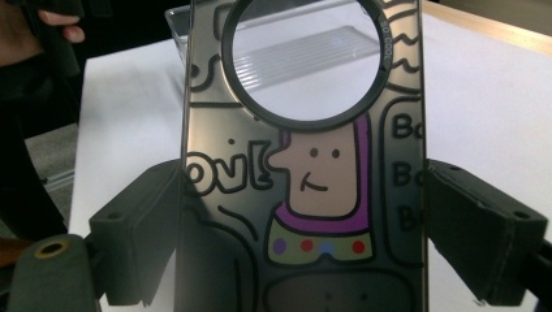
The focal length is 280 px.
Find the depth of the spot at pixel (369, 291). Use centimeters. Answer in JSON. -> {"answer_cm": 7.1}
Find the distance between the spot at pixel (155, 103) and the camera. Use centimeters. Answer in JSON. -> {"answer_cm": 32.1}
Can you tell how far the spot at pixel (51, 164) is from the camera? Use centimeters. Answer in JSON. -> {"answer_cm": 162.9}
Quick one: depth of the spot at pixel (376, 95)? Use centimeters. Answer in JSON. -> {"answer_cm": 8.0}
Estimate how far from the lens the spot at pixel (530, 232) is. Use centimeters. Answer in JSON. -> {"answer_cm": 6.0}
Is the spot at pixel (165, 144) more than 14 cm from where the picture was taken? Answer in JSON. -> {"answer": true}
